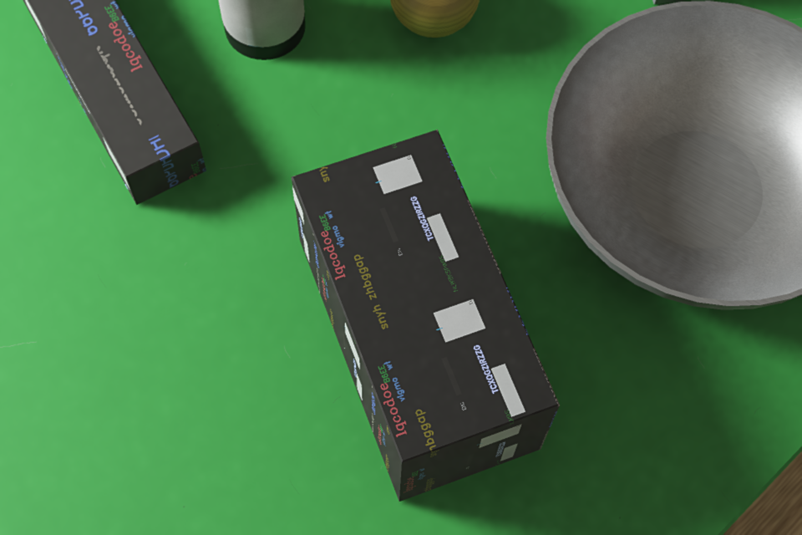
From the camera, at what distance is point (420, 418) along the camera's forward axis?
63.6 centimetres

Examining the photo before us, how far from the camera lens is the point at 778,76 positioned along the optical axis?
784mm

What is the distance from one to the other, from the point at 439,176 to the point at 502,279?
0.222ft

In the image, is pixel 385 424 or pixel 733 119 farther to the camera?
pixel 733 119

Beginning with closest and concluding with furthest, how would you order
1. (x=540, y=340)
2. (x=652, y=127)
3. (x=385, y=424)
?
1. (x=385, y=424)
2. (x=540, y=340)
3. (x=652, y=127)

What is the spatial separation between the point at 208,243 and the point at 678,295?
0.274 meters

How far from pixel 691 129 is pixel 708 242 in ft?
0.249

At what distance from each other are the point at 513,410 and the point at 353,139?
23.1 centimetres

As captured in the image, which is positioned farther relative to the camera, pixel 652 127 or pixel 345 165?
pixel 652 127

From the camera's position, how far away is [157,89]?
763 millimetres

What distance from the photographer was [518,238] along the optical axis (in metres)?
0.769

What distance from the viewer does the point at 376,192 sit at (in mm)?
685

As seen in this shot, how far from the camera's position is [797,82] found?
77.9cm

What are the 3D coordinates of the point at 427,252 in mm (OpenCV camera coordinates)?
(14, -8, 672)

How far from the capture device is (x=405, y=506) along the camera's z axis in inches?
27.70

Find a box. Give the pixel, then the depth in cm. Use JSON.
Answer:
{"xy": [422, 314], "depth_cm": 65.8}

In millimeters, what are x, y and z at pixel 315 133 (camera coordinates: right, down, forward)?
(-53, -83, 795)

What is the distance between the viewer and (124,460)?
0.711 meters
